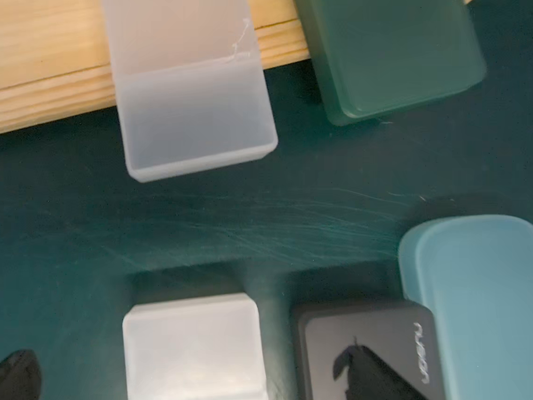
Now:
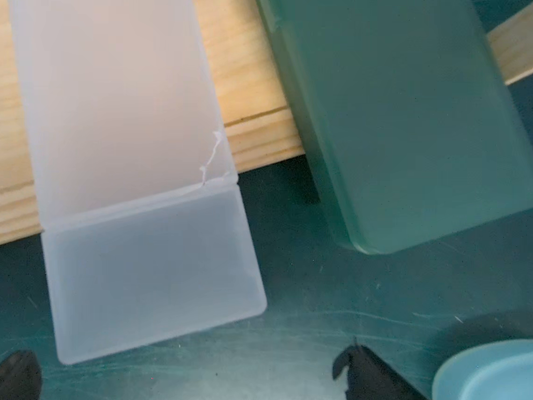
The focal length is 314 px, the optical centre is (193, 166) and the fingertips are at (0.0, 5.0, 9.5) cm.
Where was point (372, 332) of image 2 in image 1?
[354, 205]
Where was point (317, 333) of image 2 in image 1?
[312, 204]
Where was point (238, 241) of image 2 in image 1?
[258, 99]
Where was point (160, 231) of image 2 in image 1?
[202, 88]
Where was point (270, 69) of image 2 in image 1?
out of view
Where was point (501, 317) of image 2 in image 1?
[456, 198]
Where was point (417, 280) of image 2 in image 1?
[392, 167]
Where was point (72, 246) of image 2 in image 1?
[139, 95]
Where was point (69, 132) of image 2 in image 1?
[135, 13]
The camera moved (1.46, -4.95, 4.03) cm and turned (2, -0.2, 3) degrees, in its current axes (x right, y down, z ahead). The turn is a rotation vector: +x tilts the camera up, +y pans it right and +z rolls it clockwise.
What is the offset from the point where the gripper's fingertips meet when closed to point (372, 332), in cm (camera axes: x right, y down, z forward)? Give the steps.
Same point in image 1: (354, 205)
Lens distortion: small
Corrected for the turn = (354, 205) rotated by (-2, 0.2, -3) degrees = (358, 208)
Disparity in y = 208 − 332 = -124 px
Pixels from centre = 208 − 166 = 42 px
Depth = (focal length × move down − pixels from centre × move ahead) / disparity = (314 × (-4.95) − 42 × 4.03) / (-124) = (-1554.3 − 169.26) / (-124) = -1723.56 / (-124) = 13.9 cm
Right of the camera ≈ 7.9 cm
Down from the camera ≈ 6.9 cm
From the fingertips = (right, down, depth) − fingertips = (7.9, 6.9, 13.9) − (0.0, 5.0, 9.5) = (7.9, 1.9, 4.4) cm
Would the fingertips close on that exact spot? no
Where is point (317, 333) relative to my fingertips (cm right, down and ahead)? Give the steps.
Same point in image 1: (312, 204)
Lens distortion: small
Corrected for the turn = (312, 204) rotated by (-2, 0.2, -3) degrees = (316, 209)
Disparity in y = 209 − 333 = -124 px
Pixels from centre = 209 − 166 = 43 px
Depth = (focal length × move down − pixels from centre × move ahead) / disparity = (314 × (-4.95) − 43 × 4.03) / (-124) = (-1554.3 − 173.29) / (-124) = -1727.59 / (-124) = 13.9 cm
Right of the camera ≈ 5.5 cm
Down from the camera ≈ 6.9 cm
From the fingertips = (right, down, depth) − fingertips = (5.5, 6.9, 13.9) − (0.0, 5.0, 9.5) = (5.5, 1.9, 4.4) cm
Would the fingertips close on that exact spot? no
